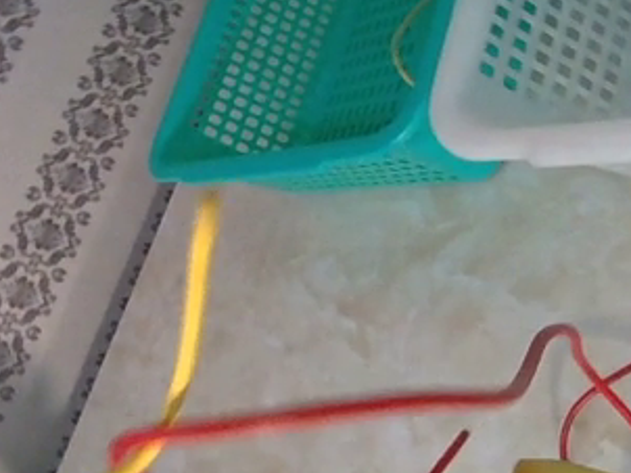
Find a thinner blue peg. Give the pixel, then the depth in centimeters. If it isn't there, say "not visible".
not visible
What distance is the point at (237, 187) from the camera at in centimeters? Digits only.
68.2
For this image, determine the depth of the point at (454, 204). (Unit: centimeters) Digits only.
49.5
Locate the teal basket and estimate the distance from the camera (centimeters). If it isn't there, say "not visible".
(320, 36), 64.7 cm
